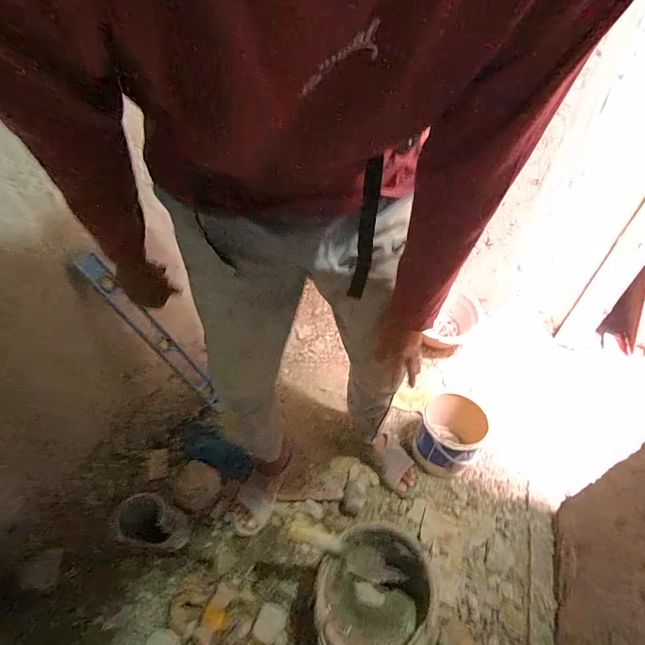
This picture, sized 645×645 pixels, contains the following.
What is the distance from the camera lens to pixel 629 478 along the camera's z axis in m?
0.620

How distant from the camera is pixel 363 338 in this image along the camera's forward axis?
2.168ft

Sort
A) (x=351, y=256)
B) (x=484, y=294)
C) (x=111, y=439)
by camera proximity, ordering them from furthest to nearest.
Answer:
(x=484, y=294) → (x=111, y=439) → (x=351, y=256)

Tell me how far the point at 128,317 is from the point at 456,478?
3.430 ft

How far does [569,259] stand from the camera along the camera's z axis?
1.186m

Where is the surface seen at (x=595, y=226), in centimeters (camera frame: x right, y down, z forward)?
(86.3, -29.8, 110.2)

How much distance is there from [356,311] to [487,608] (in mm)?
790

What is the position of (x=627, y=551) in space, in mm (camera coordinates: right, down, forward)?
(547, 411, 570)

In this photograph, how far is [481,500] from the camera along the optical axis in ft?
3.122

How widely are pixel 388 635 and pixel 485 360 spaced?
3.362ft

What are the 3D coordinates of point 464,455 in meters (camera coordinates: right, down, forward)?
(0.405, 0.381, 0.947)

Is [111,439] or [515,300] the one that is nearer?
[111,439]

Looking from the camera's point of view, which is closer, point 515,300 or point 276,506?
point 276,506

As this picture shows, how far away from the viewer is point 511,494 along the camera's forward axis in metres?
0.957

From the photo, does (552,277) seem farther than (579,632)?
Yes

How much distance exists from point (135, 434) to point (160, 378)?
0.206 metres

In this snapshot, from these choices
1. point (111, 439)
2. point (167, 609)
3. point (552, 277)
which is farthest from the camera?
point (552, 277)

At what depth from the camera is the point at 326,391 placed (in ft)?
4.172

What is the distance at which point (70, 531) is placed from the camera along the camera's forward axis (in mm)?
931

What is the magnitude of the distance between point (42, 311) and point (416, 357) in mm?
836

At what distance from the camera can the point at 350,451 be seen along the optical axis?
3.559ft

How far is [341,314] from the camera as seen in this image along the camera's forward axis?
2.315 ft

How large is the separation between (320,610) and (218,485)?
453 mm
